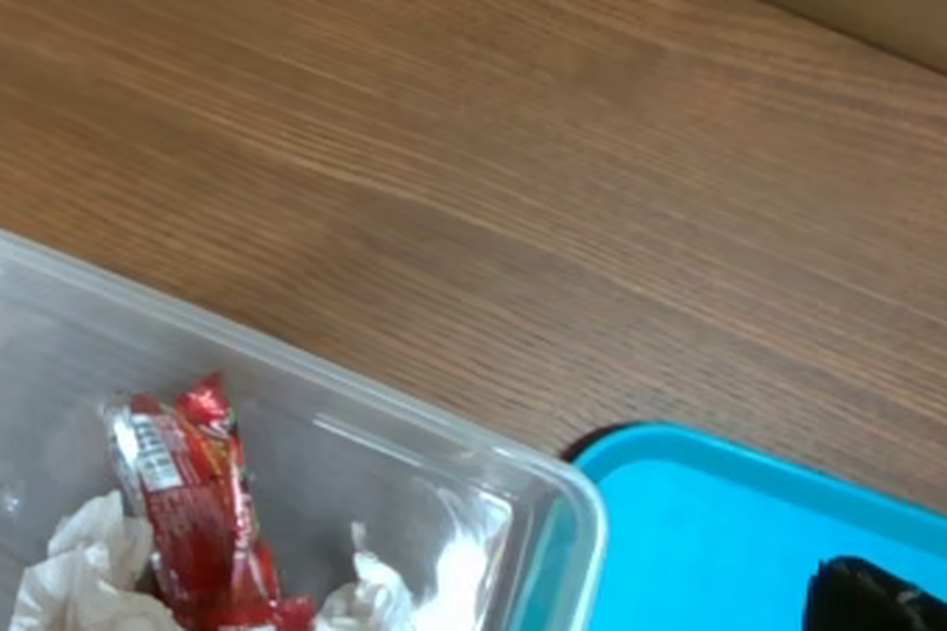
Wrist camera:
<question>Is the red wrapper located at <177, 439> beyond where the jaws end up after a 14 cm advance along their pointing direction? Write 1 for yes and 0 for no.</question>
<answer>1</answer>
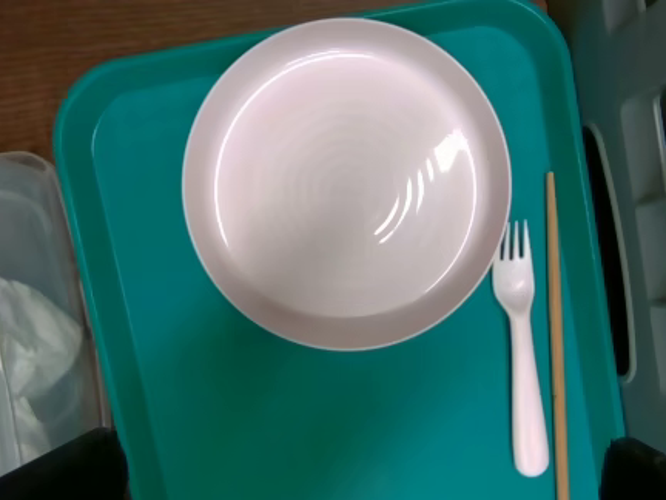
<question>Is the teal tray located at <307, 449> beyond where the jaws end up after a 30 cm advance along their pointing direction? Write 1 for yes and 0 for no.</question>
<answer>0</answer>
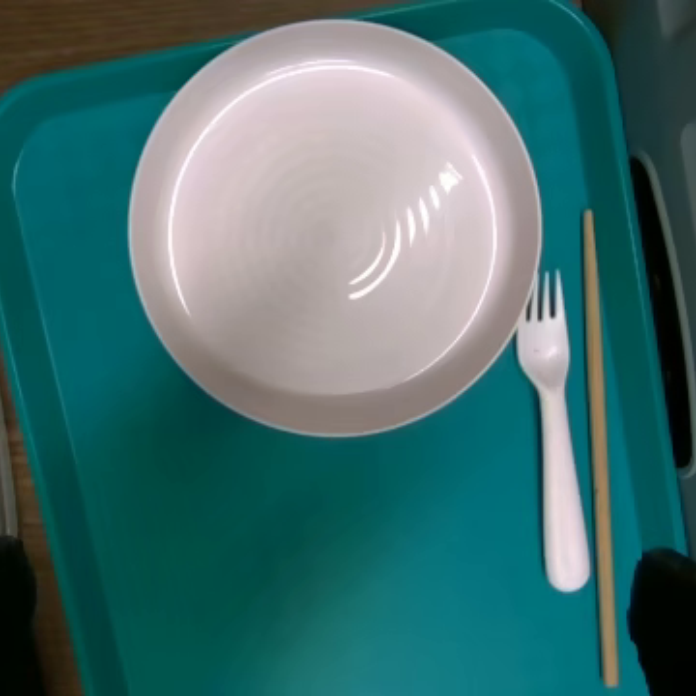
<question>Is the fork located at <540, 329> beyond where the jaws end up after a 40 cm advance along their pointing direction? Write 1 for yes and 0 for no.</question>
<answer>0</answer>
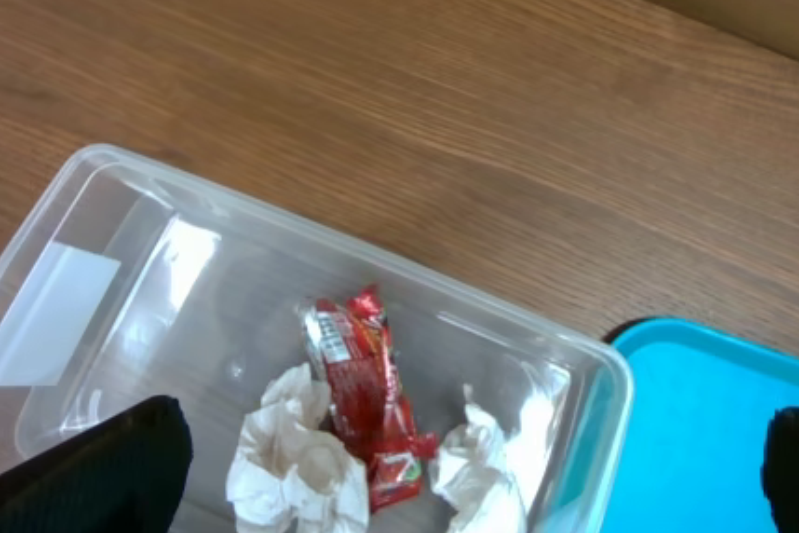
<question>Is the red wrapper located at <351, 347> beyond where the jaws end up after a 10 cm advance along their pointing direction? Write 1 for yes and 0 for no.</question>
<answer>1</answer>
